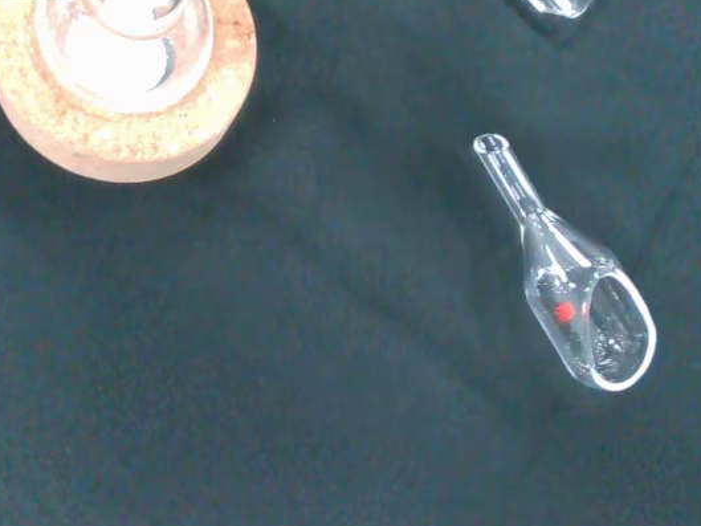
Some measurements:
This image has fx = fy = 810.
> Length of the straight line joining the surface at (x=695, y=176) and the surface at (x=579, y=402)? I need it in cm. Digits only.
11.2
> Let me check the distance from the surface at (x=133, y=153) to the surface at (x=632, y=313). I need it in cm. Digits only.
18.8
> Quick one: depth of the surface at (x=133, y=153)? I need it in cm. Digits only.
23.9
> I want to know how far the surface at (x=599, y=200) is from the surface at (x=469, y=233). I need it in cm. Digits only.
6.1
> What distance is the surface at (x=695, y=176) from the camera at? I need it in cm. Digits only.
34.5
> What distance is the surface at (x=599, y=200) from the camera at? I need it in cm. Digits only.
32.7
